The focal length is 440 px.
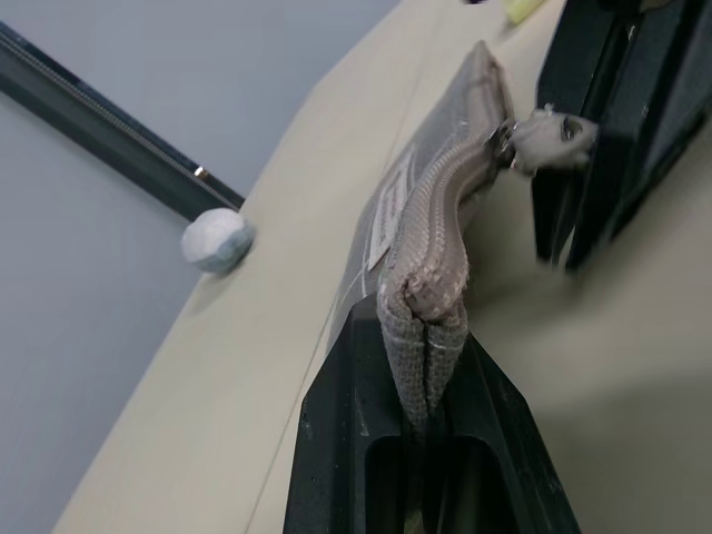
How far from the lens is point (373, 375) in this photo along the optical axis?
65 millimetres

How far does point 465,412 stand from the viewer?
0.198ft

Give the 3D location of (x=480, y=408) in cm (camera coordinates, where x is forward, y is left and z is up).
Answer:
(6.1, -1.7, -2.0)

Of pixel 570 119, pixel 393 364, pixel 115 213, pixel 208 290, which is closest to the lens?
pixel 393 364

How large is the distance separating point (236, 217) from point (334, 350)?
44.0 centimetres

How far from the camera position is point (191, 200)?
2.618 feet

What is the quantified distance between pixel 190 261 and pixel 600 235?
444 millimetres

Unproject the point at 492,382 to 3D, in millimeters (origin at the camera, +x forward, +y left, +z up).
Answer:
(65, -20, -17)

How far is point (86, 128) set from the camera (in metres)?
0.728

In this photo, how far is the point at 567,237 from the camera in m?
0.119

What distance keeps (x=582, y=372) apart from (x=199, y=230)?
438 mm

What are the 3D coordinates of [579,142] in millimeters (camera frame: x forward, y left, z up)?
(89, -45, 25)

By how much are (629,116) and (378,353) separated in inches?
2.87

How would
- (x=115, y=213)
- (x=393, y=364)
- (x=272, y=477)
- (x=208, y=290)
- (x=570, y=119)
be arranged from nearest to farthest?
(x=393, y=364)
(x=570, y=119)
(x=272, y=477)
(x=208, y=290)
(x=115, y=213)

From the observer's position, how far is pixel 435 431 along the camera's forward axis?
60 mm

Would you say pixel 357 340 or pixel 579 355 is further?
pixel 579 355

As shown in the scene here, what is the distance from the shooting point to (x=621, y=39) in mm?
99

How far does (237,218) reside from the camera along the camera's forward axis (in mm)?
487

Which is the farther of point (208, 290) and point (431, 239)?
point (208, 290)

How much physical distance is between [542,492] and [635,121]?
75mm

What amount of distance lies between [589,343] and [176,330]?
21.08 inches

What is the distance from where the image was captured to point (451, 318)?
6.0 cm

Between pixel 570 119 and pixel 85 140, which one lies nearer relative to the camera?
pixel 570 119
